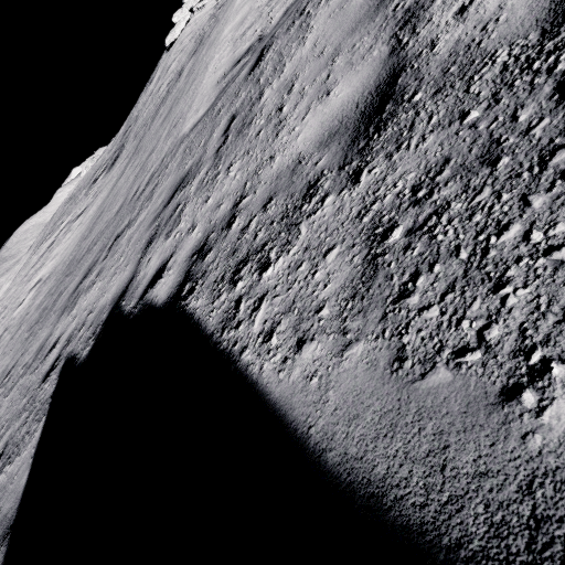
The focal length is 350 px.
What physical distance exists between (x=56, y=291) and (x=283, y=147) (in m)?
10.7

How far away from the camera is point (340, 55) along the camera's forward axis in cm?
305

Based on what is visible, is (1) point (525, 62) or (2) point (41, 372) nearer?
(1) point (525, 62)

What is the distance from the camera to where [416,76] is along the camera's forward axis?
2.06 m

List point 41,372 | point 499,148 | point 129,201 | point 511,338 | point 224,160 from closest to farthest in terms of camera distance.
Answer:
point 511,338
point 499,148
point 224,160
point 41,372
point 129,201

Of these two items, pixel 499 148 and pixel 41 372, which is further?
pixel 41 372

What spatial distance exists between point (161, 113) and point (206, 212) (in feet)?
41.7

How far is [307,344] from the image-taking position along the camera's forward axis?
1.56 metres

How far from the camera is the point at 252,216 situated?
9.37 feet

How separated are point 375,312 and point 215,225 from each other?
2.42m

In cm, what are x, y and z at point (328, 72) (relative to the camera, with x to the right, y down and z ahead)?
(40, -181, 309)

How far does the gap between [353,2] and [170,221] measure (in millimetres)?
3192

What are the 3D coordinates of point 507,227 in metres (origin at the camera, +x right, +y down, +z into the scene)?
(0.72, -0.17, 1.10)

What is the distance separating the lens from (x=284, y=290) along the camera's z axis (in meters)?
1.93

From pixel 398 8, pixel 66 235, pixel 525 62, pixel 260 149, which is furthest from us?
pixel 66 235

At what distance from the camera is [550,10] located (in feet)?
4.91

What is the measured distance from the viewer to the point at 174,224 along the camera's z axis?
460 cm

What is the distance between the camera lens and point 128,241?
6.54 meters

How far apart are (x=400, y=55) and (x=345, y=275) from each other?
168cm

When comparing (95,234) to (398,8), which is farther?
(95,234)

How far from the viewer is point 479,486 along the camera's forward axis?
31.2 inches

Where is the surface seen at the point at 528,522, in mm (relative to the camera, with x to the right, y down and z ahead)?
(510, 499, 694)

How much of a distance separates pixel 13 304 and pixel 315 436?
22.6 meters
